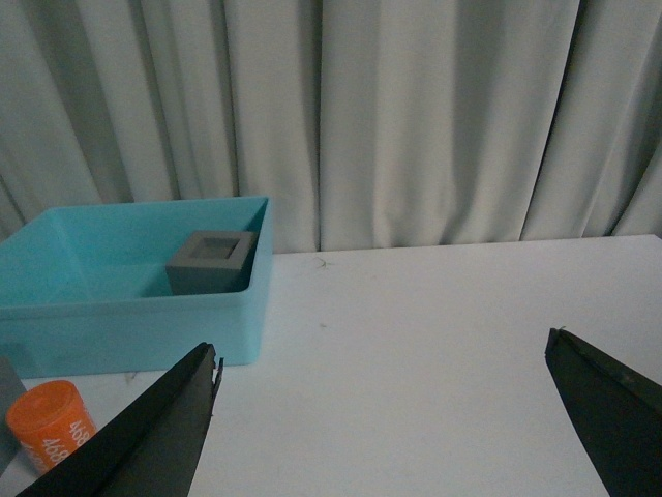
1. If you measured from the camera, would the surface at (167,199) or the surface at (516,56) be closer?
The surface at (516,56)
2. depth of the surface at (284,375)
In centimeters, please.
43.9 cm
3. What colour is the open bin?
The open bin is light blue.
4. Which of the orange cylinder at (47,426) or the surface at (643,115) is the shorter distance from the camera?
The orange cylinder at (47,426)
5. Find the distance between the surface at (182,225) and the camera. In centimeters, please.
59.5 cm
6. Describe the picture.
Two dark gripper fingers reach over a white table with a blue bin holding a grey block, an orange cylinder at the left, and a pale curtain behind.
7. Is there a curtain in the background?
Yes, a curtain hangs behind the table.
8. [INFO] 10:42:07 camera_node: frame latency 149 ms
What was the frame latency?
149 ms
